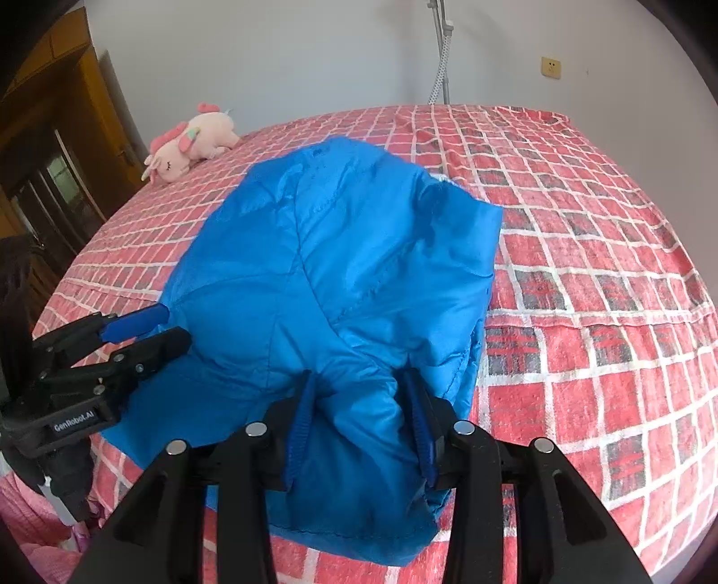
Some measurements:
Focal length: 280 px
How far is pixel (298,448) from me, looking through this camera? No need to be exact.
8 centimetres

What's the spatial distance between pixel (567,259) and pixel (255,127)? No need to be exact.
145 centimetres

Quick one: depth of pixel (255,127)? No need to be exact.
112 centimetres

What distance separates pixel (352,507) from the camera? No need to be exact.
9 centimetres

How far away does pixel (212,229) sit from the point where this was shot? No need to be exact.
18 centimetres

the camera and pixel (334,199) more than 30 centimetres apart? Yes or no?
No

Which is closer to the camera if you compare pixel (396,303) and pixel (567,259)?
Pixel (396,303)

